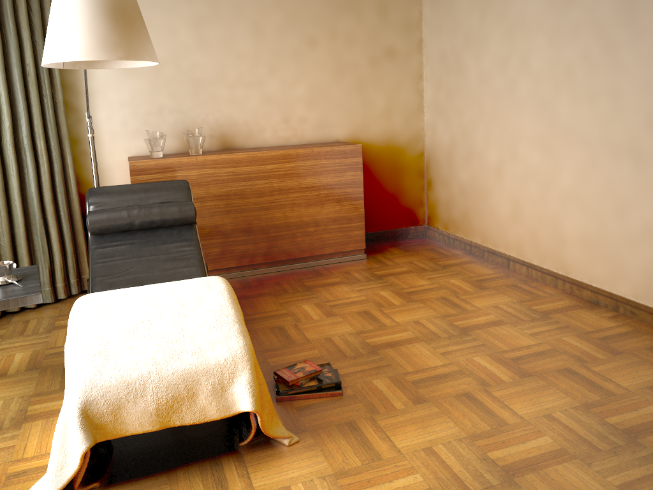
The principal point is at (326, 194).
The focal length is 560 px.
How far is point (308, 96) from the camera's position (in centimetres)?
452

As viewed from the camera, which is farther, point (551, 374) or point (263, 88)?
point (263, 88)

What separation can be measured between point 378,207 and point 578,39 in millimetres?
2181

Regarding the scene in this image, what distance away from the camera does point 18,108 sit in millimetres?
3470

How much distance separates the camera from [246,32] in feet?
14.1

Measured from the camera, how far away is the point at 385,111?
4.77 meters

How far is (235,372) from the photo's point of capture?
1.94 metres

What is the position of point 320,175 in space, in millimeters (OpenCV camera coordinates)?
(-45, -137, 4178)

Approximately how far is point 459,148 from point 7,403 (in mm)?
3392

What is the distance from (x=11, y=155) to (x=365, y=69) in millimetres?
2680

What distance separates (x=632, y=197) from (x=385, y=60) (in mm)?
2362

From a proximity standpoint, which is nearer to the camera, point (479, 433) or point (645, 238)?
point (479, 433)

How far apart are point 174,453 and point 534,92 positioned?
290 centimetres

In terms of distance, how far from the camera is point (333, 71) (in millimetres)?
4564

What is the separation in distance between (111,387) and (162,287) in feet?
1.70

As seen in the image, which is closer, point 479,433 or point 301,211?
point 479,433

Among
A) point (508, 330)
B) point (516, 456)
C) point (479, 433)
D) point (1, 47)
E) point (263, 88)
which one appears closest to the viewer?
point (516, 456)

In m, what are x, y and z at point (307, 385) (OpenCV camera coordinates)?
(-0.08, 0.81, 2.39)

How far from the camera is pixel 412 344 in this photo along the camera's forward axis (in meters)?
2.83

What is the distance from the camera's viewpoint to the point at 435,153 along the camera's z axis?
4.79 m

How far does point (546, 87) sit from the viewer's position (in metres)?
3.47

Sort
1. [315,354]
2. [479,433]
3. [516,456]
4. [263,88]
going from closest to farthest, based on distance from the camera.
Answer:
[516,456] < [479,433] < [315,354] < [263,88]

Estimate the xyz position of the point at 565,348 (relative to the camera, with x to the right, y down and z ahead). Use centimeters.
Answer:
(115, 74, 270)
